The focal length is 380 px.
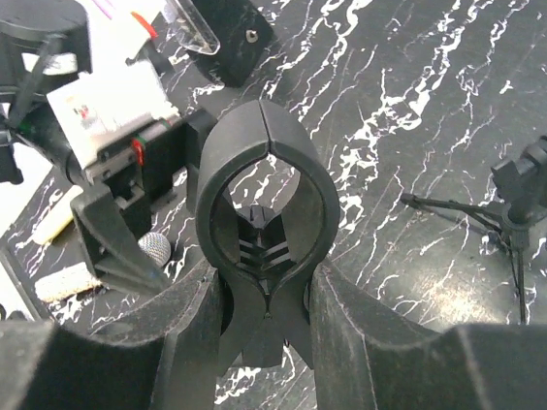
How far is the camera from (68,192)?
0.627 meters

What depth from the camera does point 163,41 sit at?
0.670m

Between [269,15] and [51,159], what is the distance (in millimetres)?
421

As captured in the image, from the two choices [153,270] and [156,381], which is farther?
[153,270]

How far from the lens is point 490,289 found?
345 mm

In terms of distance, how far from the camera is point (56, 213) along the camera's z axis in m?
0.613

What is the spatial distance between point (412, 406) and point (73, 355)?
0.042 meters

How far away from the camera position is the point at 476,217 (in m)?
0.347

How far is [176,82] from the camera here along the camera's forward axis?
620mm

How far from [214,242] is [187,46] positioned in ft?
1.595

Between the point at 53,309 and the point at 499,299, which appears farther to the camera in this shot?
the point at 53,309

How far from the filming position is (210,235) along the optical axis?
114 mm

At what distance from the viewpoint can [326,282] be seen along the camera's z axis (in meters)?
0.107

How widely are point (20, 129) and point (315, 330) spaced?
0.882 ft

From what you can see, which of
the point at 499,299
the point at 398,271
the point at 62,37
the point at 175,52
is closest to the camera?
the point at 62,37

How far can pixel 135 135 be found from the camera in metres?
0.249

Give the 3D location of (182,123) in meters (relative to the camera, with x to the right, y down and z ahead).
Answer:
(-0.064, -0.057, 0.268)

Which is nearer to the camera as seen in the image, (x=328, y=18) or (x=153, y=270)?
(x=153, y=270)

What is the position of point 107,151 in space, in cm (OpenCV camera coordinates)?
(-10.5, -3.3, 23.8)

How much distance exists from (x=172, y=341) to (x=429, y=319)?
348 mm

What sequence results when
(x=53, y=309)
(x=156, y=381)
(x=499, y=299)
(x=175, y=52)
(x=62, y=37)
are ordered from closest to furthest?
(x=156, y=381) → (x=62, y=37) → (x=499, y=299) → (x=53, y=309) → (x=175, y=52)

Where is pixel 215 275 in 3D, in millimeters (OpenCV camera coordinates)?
(-17, 21, 115)

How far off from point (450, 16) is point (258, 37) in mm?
249
